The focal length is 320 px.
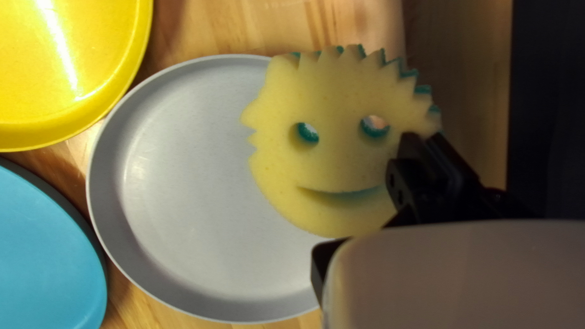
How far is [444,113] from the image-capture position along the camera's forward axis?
273mm

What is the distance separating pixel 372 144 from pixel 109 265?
0.283 metres

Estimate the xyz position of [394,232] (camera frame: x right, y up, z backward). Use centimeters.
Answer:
(2.5, -1.7, -7.7)

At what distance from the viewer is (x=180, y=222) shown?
29.3cm

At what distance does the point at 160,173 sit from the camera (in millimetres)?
273

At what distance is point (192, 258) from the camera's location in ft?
1.013

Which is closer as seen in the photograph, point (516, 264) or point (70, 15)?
point (516, 264)

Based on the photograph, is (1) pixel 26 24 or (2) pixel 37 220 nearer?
(1) pixel 26 24

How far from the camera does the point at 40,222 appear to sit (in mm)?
283

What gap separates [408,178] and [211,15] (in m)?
0.185

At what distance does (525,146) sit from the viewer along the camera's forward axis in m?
0.284

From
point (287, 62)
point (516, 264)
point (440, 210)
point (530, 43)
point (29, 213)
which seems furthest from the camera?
point (29, 213)

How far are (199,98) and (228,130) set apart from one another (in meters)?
0.034

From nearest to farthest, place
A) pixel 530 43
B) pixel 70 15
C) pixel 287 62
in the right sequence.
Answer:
pixel 287 62 < pixel 70 15 < pixel 530 43

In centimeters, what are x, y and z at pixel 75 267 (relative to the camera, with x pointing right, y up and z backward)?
(-20.1, -9.8, -30.3)

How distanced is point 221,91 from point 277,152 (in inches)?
4.50

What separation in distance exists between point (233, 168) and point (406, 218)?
0.620 feet

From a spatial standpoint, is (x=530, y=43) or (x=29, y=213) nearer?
(x=530, y=43)

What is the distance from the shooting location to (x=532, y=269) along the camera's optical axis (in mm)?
67

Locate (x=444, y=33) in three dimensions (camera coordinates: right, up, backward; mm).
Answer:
(119, 99, -248)

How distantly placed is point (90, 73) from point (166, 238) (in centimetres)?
15.1

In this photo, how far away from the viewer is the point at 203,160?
0.891ft

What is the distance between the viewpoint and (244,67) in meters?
0.240
